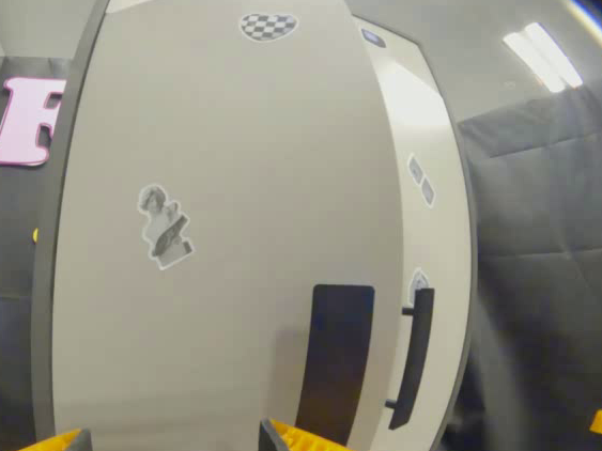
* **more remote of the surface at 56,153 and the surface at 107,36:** the surface at 107,36
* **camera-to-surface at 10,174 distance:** 619mm
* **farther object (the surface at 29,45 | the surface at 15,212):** the surface at 29,45
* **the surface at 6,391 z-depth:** 464mm
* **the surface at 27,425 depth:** 468mm
